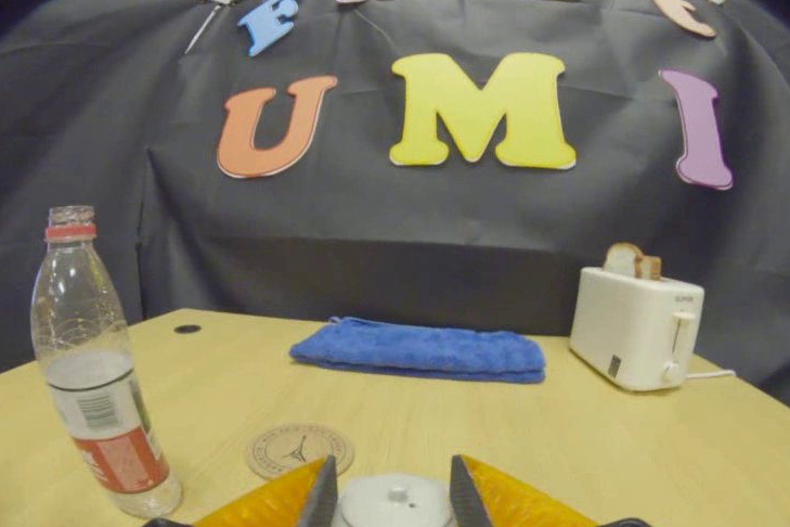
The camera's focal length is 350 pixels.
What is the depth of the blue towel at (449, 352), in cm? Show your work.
Actual size ≈ 34.8 cm
Endpoints: (304, 340), (543, 361)
Size in pixels = sqrt((543 - 304)^2 + (361 - 340)^2) = 240 px
Depth = focal length * actual size / size in pixels = 350 * 34.8 / 240 = 50.7 cm
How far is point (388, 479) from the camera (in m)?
0.153
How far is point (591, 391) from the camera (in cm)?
40.0
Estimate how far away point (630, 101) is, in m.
0.465
